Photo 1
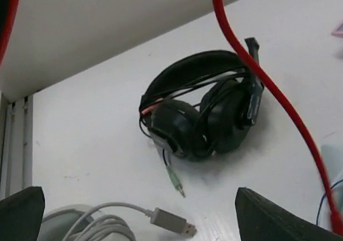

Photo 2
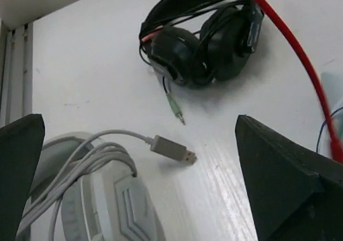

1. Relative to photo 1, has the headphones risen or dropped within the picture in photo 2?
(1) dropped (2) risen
(2) risen
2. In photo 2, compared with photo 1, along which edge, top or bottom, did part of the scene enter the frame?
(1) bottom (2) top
(1) bottom
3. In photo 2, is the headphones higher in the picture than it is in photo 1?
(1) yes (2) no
(1) yes
